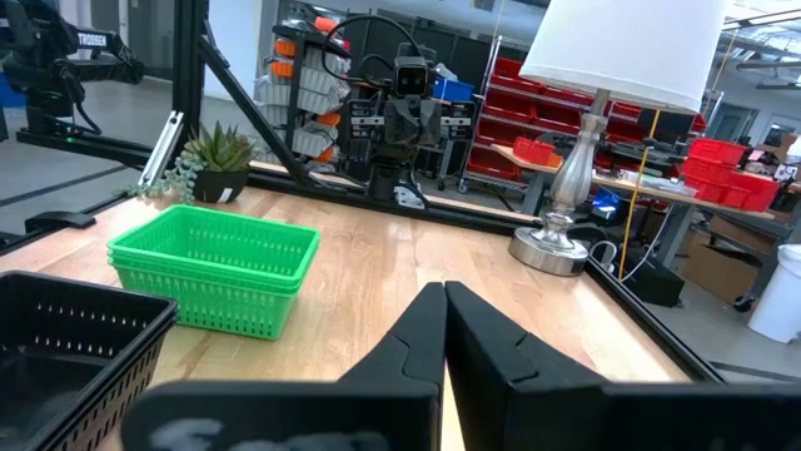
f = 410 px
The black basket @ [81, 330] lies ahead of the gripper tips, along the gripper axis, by 133 mm.
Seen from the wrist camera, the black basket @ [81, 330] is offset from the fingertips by 227 mm left.
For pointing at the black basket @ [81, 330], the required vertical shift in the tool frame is down.
